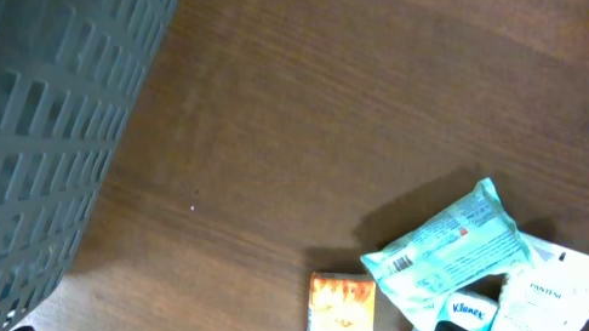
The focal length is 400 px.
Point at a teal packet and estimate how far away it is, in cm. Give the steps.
Position in the image: (468, 244)
Endpoints: (389, 298), (513, 219)
Size in the image = √((513 − 389)² + (298 − 219)²) = 147 px
Actual size ≈ 11.6 cm
Distance = focal length × actual size ÷ size in the image = 400 × 11.6 ÷ 147 = 31.6 cm
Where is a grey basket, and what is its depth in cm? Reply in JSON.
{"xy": [4, 70], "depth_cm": 16.0}
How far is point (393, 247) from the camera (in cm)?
33.4
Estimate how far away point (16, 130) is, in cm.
19.1
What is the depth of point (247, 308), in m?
0.380
